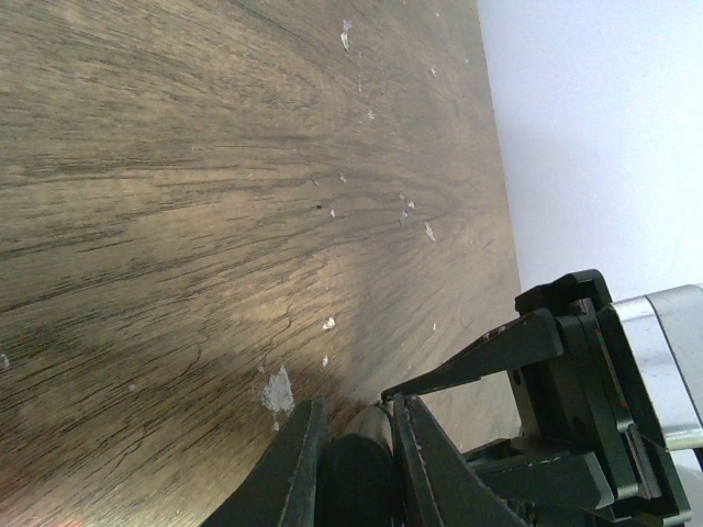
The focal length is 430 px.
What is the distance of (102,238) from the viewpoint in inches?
4.15

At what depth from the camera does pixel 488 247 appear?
0.509 meters

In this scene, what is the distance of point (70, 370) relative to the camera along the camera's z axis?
9.5cm

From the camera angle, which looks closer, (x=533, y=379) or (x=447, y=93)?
(x=533, y=379)

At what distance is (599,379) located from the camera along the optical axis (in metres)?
0.171

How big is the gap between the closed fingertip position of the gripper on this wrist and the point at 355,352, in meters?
0.113

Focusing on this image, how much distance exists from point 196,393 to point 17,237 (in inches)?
2.38

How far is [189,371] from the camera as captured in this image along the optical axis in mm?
123

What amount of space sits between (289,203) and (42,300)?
9.9 cm

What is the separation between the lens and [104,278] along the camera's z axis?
105 millimetres

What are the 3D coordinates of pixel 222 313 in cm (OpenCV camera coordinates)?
(-4.3, 1.5, 13.7)

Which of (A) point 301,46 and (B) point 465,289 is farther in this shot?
(B) point 465,289

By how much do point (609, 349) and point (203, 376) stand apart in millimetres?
154

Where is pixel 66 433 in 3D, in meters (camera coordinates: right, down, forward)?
(-0.063, 0.036, 0.093)

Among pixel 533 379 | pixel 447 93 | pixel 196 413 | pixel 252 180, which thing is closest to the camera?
pixel 196 413

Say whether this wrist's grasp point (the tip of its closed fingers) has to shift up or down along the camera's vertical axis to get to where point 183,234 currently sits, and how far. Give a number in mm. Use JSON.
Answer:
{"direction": "up", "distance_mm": 44}

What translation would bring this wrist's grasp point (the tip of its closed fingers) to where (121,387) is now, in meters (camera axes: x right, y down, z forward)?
(-0.058, -0.005, 0.010)

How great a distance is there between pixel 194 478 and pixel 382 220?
17.1 centimetres

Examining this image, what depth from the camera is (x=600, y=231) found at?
0.683 metres

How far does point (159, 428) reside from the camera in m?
0.113

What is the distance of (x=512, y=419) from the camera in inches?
20.63

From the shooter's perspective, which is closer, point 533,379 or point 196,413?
point 196,413

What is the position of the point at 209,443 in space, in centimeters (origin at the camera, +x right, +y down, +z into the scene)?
(-4.3, 5.2, 12.7)

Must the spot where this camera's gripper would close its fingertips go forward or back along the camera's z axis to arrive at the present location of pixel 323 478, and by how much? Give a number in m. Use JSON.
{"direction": "back", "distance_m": 0.032}

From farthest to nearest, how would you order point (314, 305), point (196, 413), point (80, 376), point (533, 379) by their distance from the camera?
point (533, 379) > point (314, 305) > point (196, 413) > point (80, 376)

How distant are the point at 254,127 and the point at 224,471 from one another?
0.119 m

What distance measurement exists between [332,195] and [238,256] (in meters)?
0.073
